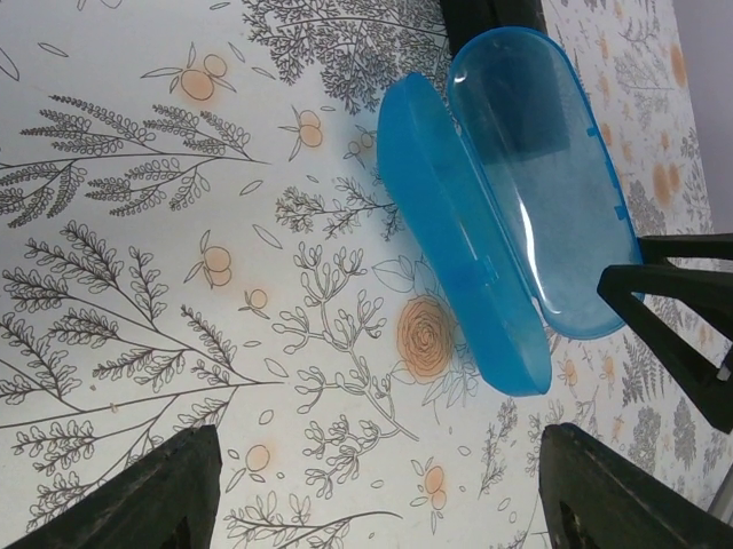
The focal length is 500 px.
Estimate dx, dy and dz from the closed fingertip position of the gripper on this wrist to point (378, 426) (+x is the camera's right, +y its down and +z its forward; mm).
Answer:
(3, 29, 113)

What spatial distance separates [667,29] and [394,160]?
0.503 meters

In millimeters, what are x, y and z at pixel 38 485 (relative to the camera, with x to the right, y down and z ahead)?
(-87, 56, 130)

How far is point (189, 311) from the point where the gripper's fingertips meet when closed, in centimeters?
9.2

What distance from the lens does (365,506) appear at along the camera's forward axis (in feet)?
0.656

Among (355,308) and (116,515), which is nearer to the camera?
(116,515)

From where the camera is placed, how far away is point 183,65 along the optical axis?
0.167 meters

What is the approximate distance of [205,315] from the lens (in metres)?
0.165

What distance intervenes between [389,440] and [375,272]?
0.237ft

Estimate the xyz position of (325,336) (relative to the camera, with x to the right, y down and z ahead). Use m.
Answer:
(-0.016, 0.025, 0.196)

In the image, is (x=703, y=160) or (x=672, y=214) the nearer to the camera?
(x=672, y=214)

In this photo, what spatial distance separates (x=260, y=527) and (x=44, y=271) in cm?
10.8

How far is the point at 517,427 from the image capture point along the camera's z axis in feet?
0.899

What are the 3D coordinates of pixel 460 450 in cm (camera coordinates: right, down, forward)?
(4.6, 8.6, 24.1)

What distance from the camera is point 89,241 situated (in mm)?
144

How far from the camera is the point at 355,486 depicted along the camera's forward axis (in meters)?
0.197

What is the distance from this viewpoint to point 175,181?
16.2cm

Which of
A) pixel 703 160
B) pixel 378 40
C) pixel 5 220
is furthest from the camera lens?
pixel 703 160

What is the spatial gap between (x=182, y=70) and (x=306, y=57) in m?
0.055

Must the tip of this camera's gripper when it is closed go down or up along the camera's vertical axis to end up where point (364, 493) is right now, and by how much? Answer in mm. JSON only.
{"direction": "down", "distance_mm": 55}

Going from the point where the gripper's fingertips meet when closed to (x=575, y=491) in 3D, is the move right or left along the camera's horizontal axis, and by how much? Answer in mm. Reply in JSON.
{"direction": "right", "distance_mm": 31}

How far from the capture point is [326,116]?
20.6cm

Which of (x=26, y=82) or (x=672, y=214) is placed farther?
(x=672, y=214)

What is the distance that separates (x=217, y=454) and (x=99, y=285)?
0.075 m

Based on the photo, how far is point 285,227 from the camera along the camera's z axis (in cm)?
18.8

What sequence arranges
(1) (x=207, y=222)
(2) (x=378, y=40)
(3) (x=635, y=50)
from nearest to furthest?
(1) (x=207, y=222)
(2) (x=378, y=40)
(3) (x=635, y=50)
